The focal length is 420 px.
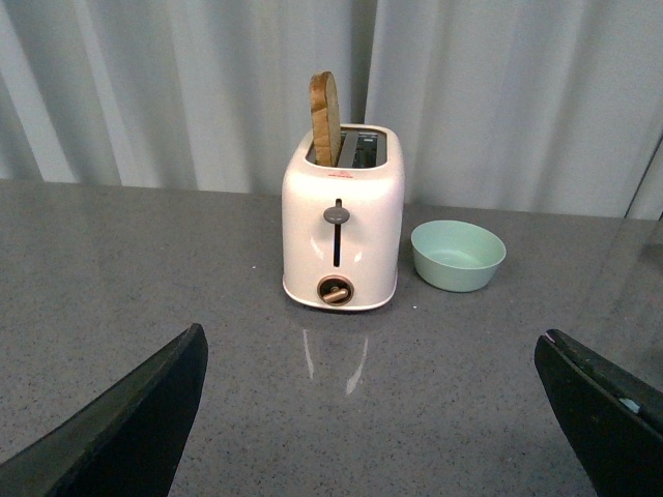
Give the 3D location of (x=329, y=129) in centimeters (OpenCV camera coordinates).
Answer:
(-0.1, -13.6, 45.0)

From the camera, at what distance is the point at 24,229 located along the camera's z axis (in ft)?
2.103

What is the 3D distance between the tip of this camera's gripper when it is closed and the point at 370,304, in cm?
35.8

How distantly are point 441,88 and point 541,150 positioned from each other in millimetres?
197

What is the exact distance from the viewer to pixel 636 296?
1.720ft

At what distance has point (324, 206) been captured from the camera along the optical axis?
397 millimetres

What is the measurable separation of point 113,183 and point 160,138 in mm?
151

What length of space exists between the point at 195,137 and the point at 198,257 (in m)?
0.252

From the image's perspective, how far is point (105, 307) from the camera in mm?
482

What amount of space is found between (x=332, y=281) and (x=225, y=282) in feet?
0.538

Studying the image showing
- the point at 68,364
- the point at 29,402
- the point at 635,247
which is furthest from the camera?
the point at 635,247

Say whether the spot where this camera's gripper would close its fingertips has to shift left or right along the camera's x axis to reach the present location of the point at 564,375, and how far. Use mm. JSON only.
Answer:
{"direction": "right", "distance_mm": 42}

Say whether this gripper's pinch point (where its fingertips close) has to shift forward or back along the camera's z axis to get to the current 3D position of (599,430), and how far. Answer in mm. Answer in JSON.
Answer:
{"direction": "back", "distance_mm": 22}

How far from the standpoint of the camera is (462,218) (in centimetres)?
70.4

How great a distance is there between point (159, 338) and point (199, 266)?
0.453ft

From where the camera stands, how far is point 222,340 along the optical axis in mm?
440

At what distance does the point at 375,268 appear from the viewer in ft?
1.415

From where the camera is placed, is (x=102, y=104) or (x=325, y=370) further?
(x=102, y=104)

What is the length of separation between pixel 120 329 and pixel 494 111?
0.603 metres

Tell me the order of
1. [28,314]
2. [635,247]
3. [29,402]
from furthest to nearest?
[635,247], [28,314], [29,402]

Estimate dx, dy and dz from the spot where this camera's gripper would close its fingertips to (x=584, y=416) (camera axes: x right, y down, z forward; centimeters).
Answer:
(4.3, 1.2, -1.9)

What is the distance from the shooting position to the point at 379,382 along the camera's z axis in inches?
15.59

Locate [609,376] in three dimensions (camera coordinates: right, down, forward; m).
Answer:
(0.054, 0.023, 0.079)

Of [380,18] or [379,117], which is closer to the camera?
[380,18]

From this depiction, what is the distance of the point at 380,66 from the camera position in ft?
1.987

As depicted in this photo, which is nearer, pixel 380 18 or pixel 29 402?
pixel 29 402

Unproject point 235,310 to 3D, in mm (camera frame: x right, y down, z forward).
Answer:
(-111, 65, 482)
